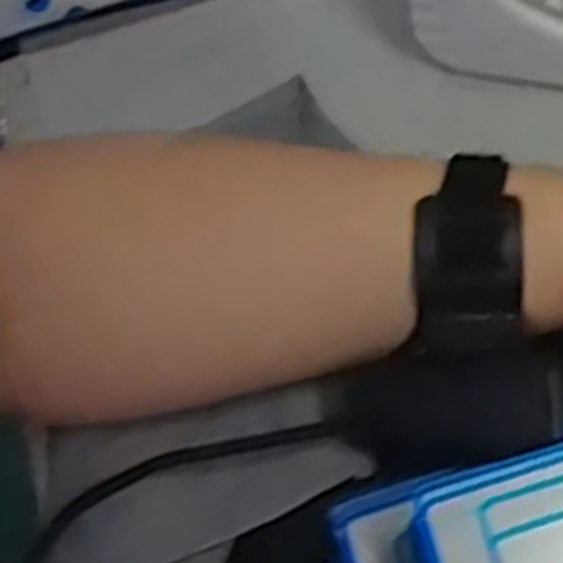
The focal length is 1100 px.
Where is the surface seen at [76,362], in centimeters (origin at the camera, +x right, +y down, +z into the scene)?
(-6.6, 2.6, 37.8)

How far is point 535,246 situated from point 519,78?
0.456ft

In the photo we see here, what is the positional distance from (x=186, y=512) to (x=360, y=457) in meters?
0.063

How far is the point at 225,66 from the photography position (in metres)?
0.536

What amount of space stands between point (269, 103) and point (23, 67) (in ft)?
0.422

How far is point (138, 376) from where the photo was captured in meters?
0.389

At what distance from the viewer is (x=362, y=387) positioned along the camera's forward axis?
0.395 metres

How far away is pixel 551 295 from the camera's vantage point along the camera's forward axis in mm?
373

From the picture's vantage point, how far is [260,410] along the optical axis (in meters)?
0.413

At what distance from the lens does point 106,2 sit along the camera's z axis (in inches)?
21.98

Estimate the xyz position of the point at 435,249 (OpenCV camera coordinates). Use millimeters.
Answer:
(50, -10, 360)

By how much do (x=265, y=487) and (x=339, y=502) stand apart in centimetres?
2.9

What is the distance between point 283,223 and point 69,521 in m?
0.129

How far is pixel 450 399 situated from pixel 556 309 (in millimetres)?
48

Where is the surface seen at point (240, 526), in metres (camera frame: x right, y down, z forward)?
(-0.013, 0.082, 0.394)

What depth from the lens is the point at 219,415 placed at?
412mm

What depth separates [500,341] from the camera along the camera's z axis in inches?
14.50

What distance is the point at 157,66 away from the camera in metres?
0.538
